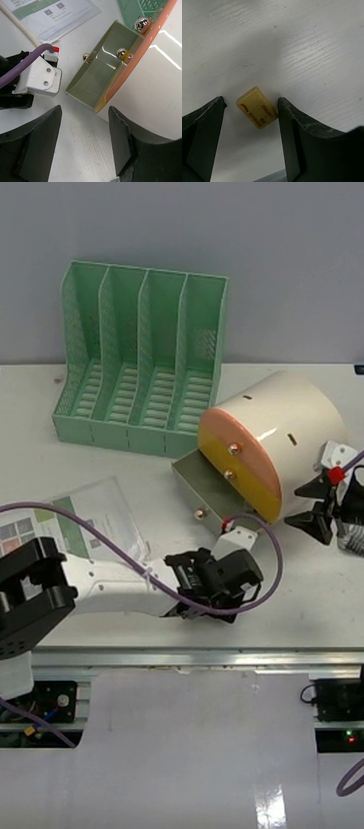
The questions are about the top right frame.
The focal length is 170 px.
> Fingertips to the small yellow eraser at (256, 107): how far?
1.0 centimeters
